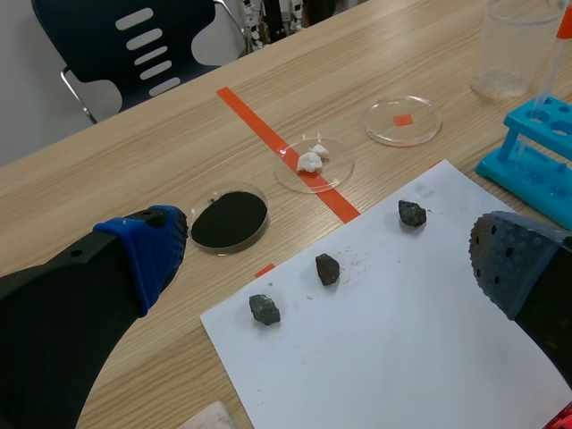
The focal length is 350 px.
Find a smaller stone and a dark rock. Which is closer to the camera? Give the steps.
Smaller stone: at (414, 216), depth ~ 31.9 cm
Dark rock: at (263, 307), depth ~ 28.3 cm
Compare the depths: 28.3 < 31.9
Closer to the camera: dark rock
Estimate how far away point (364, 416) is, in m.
0.243
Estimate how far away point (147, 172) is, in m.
0.437
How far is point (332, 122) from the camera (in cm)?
44.4
